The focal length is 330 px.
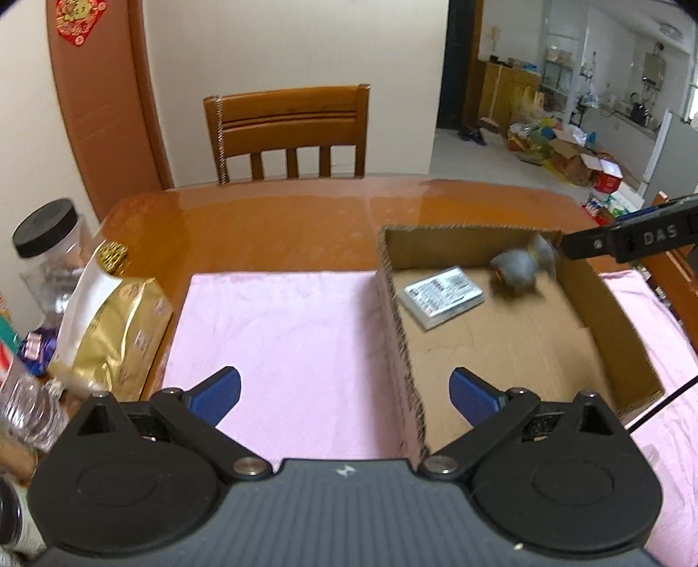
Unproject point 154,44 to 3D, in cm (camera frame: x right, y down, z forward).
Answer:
(-112.1, -146.1, 123.0)

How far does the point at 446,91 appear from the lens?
10.157ft

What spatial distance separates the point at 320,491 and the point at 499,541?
3.4 centimetres

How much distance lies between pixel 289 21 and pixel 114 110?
41.47 inches

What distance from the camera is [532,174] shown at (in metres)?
2.449

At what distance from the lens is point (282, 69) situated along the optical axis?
1.516 metres

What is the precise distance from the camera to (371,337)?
318 millimetres

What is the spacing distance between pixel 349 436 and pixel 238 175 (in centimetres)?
203.9

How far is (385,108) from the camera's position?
1.751 metres

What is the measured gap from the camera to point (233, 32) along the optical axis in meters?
1.298

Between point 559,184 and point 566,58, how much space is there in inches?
73.49

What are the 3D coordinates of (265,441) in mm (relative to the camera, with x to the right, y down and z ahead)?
(-66, 122, 243)

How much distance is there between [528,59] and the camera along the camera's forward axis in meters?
2.634

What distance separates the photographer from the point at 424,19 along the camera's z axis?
4.306 ft

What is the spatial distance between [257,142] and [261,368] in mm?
589

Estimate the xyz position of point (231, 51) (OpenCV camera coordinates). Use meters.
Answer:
(-0.647, -1.373, 1.385)

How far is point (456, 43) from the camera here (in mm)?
2682

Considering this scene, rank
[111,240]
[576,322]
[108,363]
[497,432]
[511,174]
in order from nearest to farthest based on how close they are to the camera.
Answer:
[497,432] < [108,363] < [576,322] < [111,240] < [511,174]

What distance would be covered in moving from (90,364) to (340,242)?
329 mm

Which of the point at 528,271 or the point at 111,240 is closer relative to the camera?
the point at 528,271

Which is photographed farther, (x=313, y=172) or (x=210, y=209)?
(x=313, y=172)

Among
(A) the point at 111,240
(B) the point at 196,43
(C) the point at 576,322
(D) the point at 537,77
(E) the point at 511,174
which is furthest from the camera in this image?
(D) the point at 537,77
